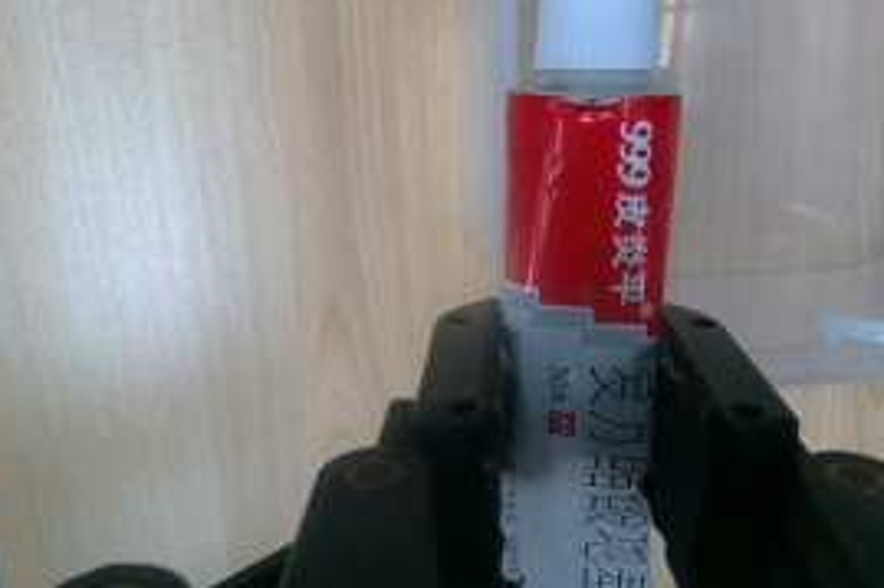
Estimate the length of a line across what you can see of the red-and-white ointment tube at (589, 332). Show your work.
Physical size ~ 1.9 cm
Edge pixels: (508, 329), (656, 335)
Size in the image = sqrt((656 - 508)**2 + (335 - 329)**2) = 148 px
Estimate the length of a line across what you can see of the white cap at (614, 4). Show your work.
Physical size ~ 1.4 cm
Edge pixels: (540, 4), (655, 4)
Size in the image = 655 - 540 = 115 px
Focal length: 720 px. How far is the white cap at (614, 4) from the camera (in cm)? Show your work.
Distance from the camera = focal length * physical size / size in the image = 720 * 1.4 / 115 = 8.8 cm
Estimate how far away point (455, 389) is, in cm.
8.2
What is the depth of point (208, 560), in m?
0.269
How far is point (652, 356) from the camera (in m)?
0.091
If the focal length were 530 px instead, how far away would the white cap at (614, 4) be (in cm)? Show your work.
Distance from the camera = focal length * physical size / size in the image = 530 * 1.4 / 115 = 6.5 cm
